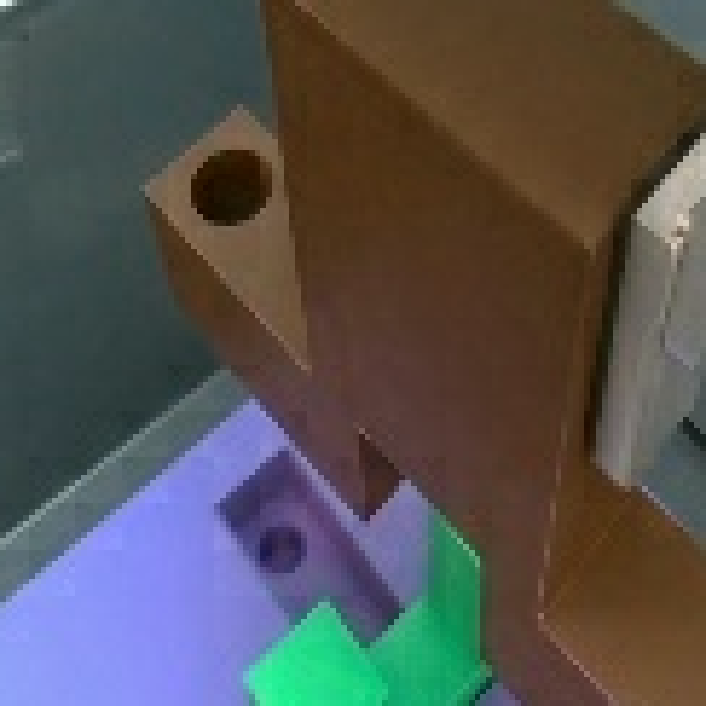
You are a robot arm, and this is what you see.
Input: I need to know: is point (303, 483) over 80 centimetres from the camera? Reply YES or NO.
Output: NO
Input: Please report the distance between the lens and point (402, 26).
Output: ~12.3 centimetres
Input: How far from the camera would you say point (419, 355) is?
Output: ~14.6 centimetres
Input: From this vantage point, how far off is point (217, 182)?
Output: ~22.5 centimetres
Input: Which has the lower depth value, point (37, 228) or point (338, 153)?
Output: point (338, 153)
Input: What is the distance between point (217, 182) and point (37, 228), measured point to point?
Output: ~18.0 centimetres
